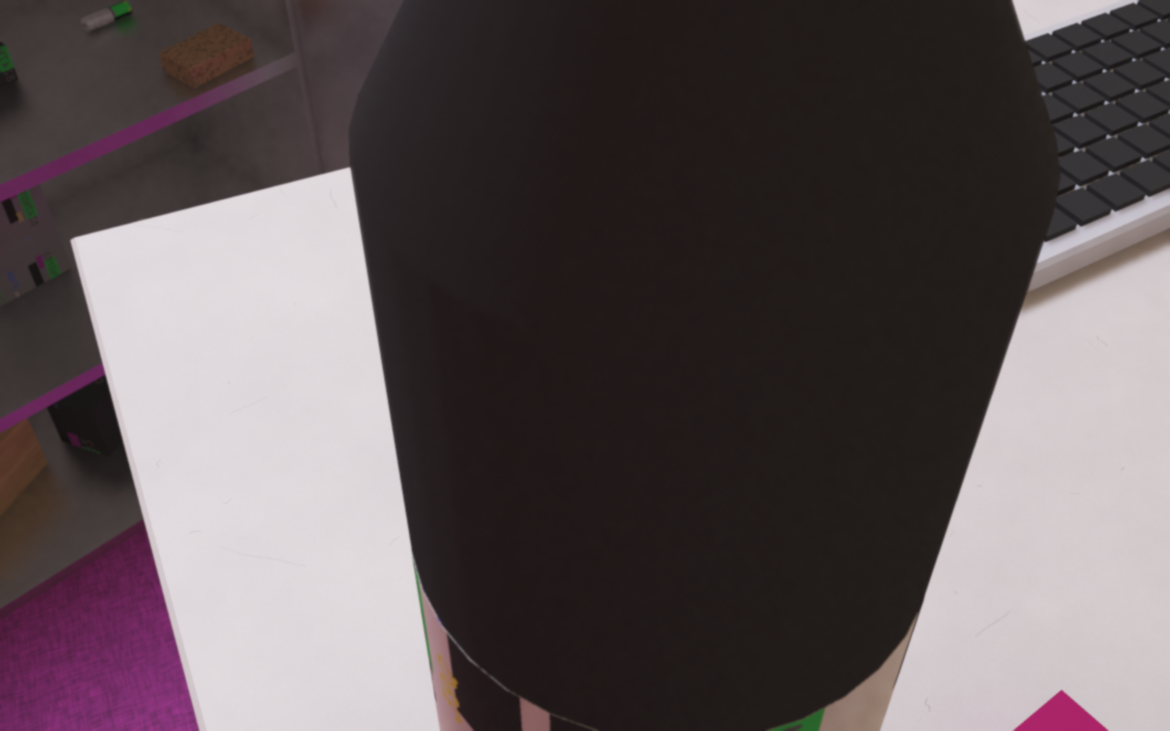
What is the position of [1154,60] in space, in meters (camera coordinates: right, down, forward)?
(0.260, -0.139, 0.571)

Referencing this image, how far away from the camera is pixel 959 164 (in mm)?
128

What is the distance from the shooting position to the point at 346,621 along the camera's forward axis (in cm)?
37.7

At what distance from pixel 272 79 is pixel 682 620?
123.5cm

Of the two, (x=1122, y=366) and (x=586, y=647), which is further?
(x=1122, y=366)

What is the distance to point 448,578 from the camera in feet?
0.593

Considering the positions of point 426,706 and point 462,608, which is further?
point 426,706

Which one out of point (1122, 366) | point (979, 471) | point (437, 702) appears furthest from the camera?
point (1122, 366)

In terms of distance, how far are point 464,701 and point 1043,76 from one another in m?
0.462

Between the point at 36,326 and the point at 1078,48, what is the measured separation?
1081mm

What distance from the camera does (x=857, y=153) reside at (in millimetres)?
122

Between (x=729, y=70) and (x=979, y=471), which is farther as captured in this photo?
(x=979, y=471)

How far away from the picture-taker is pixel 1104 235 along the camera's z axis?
19.19 inches

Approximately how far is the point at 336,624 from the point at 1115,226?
13.11 inches

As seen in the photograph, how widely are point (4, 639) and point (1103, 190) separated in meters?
1.220

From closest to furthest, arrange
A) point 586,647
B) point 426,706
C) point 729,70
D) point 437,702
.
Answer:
point 729,70, point 586,647, point 437,702, point 426,706

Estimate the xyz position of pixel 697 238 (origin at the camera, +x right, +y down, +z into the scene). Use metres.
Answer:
(0.011, -0.013, 0.123)

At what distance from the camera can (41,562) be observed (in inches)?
54.17

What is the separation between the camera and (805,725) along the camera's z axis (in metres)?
0.186

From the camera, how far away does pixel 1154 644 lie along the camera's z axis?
0.372 meters

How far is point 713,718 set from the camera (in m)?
0.177

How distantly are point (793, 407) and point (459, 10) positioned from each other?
54mm

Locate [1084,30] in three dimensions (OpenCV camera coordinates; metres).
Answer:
(0.236, -0.158, 0.590)
